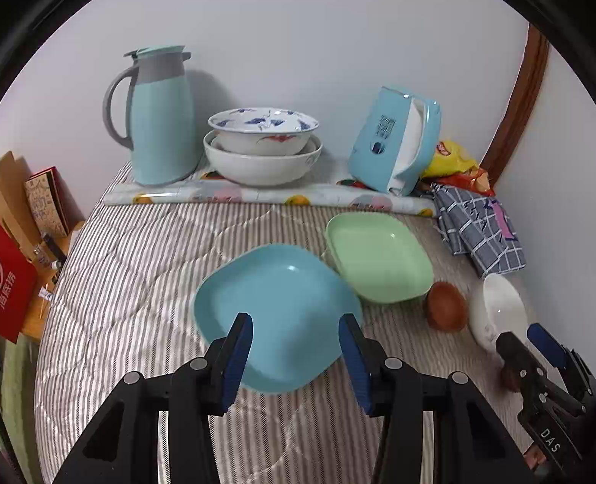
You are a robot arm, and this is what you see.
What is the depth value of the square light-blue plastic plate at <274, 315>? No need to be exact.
23 centimetres or so.

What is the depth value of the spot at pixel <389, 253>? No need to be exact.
33 centimetres or so.

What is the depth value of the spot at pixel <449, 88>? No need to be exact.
39 centimetres or so.

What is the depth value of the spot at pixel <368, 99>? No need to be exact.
42 centimetres or so.

